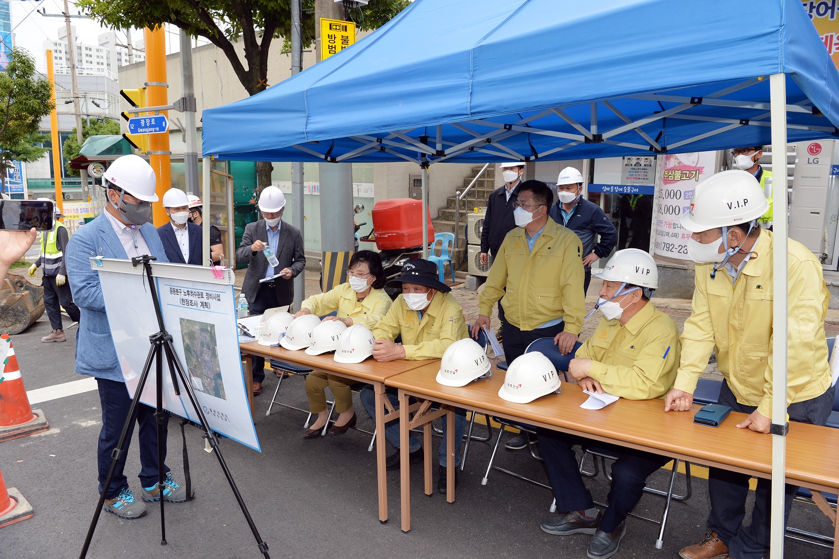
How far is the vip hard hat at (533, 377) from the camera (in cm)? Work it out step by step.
Edges: (498, 394), (555, 369)
Real size ~ 32.0 cm
Size in pixels = sqrt((555 - 498)**2 + (394 - 369)**2) = 62 px
Focal length ~ 590 px
Distance = focal length * real size / size in pixels = 590 * 32.0 / 62 = 304.5 cm
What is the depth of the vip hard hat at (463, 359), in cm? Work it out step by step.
Edges: (440, 363), (490, 363)
Real size ~ 27.9 cm
Size in pixels = 490 - 440 = 50 px
Distance = focal length * real size / size in pixels = 590 * 27.9 / 50 = 329.2 cm
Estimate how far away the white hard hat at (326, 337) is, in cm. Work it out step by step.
Edges: (332, 319), (315, 355)
Real size ~ 26.5 cm
Size in pixels = sqrt((332 - 315)**2 + (355 - 319)**2) = 40 px
Distance = focal length * real size / size in pixels = 590 * 26.5 / 40 = 390.9 cm
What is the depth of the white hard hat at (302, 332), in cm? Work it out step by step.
Edges: (309, 314), (293, 350)
Real size ~ 28.0 cm
Size in pixels = sqrt((309 - 293)**2 + (350 - 314)**2) = 39 px
Distance = focal length * real size / size in pixels = 590 * 28.0 / 39 = 423.6 cm
